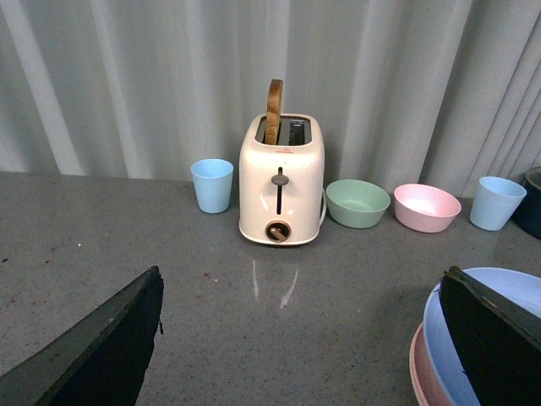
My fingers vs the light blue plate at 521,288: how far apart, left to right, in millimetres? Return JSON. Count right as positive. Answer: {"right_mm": 272}
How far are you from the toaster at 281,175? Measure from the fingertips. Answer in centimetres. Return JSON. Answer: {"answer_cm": 37.2}
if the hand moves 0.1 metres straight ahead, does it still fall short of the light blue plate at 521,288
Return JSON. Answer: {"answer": true}
